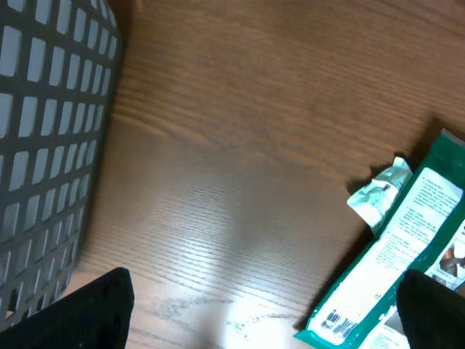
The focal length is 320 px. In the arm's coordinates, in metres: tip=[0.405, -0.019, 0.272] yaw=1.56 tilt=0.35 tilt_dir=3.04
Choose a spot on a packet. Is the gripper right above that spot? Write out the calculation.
Packet: at (371, 202)
Where the gripper would land: (253, 177)
Offset right in the picture ≈ 0.136 m
Offset up in the picture ≈ -0.025 m
Picture right, in the arm's axes = (cos(yaw), sin(yaw)) = (cos(1.56), sin(1.56)) = (0.011, 1.000)
Picture up, in the arm's axes = (-sin(yaw), cos(yaw)) = (-1.000, 0.011)
Move = offset right × picture right + offset up × picture up = 0.136 × (0.011, 1.000) + (-0.025) × (-1.000, 0.011) = (0.026, 0.136) m
New position = tip + move = (0.405, -0.019) + (0.026, 0.136) = (0.431, 0.117) m
Distance to move = √(0.026² + 0.136²) = 0.138 m
Lined up (within 0.02 m)? 0.138 ≥ 0.02, so no
